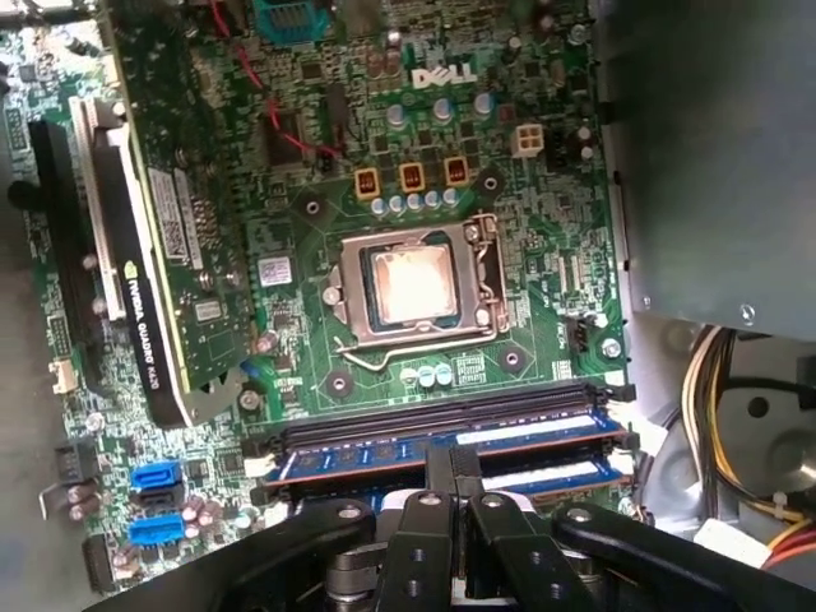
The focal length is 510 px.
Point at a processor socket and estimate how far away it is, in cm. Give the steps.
Location: (421, 290)
Endpoints: (333, 309), (502, 279)
Apparent span = √((502 − 333)² + (309 − 279)²) = 172 px
Real span ≈ 7.3 cm
Distance from the camera = focal length × real span ÷ apparent span = 510 × 7.3 ÷ 172 = 21.6 cm
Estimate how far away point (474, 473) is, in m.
0.15
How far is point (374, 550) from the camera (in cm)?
10.4
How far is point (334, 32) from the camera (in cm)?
20.5
